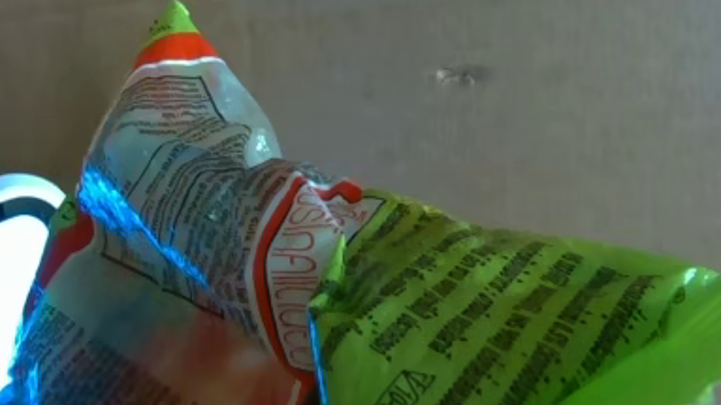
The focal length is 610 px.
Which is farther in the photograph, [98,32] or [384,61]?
[98,32]

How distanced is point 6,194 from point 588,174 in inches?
8.24

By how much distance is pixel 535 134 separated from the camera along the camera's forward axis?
241 mm

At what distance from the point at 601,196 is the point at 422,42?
0.094 metres

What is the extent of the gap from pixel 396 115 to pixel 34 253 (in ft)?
0.469

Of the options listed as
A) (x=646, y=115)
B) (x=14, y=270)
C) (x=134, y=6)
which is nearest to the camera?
(x=14, y=270)

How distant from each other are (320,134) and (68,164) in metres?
0.125

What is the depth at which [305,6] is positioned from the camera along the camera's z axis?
0.808ft

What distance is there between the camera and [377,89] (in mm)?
250

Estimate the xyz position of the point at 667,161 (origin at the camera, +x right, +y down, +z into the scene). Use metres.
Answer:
(0.117, -0.016, 0.233)

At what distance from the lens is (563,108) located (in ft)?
0.776

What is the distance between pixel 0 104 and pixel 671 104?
0.293 metres

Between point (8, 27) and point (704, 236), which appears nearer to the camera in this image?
point (704, 236)

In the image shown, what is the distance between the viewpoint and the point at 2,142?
0.956 feet

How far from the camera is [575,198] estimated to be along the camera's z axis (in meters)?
0.245

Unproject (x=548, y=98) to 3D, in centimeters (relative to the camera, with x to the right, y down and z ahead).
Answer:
(7.3, -4.0, 23.7)

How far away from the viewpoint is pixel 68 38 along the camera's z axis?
0.271 meters

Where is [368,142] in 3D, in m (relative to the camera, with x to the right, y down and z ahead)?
(0.003, -0.025, 0.257)

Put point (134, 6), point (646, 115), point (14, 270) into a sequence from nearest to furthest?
point (14, 270) → point (646, 115) → point (134, 6)

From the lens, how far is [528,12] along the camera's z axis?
0.230 meters

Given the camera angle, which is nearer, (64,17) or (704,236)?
(704,236)

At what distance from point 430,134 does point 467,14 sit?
49mm

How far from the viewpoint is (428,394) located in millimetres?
72
